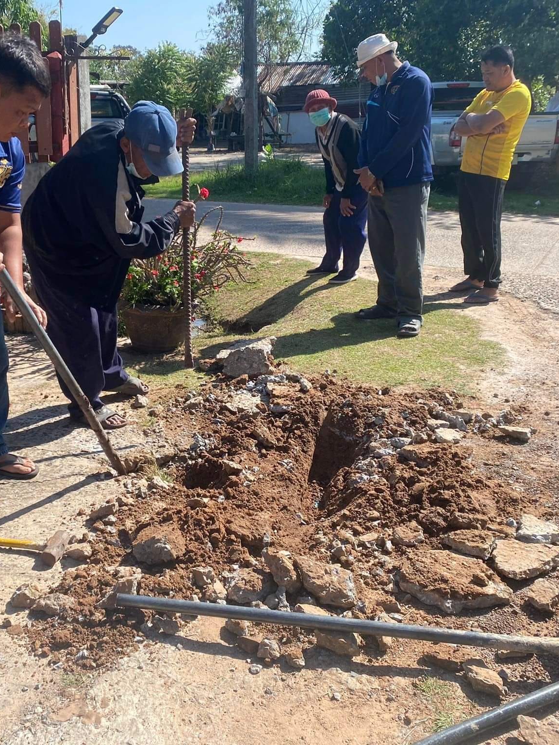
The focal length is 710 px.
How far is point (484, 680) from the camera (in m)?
2.178
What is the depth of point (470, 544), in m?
2.773
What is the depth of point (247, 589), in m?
2.623
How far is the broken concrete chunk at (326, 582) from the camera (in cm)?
254.9
